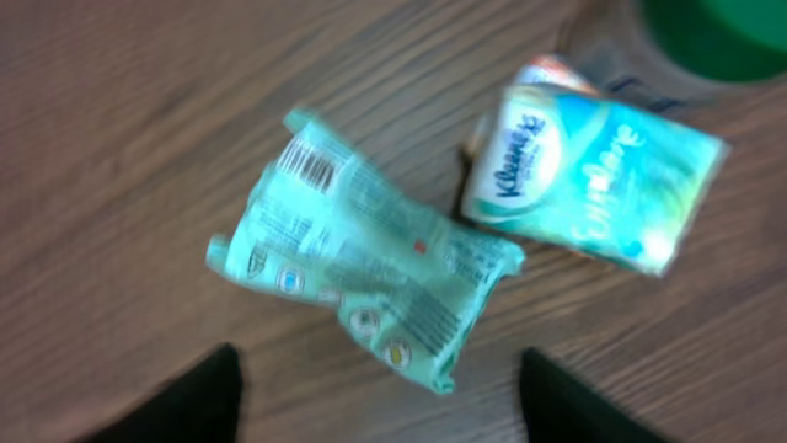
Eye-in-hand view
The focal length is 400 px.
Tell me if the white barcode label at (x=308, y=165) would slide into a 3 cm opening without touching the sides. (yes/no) yes
